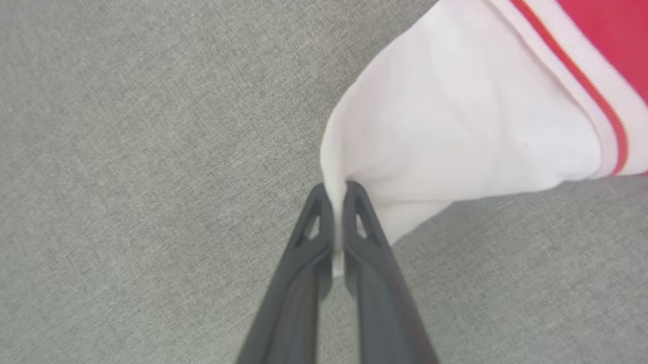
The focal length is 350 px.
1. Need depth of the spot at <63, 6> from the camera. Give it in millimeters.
roughly 195 mm
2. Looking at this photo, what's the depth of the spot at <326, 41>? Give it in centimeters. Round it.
roughly 16 cm
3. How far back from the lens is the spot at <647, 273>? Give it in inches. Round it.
roughly 5 in
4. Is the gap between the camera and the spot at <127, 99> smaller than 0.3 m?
yes
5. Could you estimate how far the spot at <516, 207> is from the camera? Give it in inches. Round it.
roughly 6 in
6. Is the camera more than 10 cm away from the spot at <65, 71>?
yes
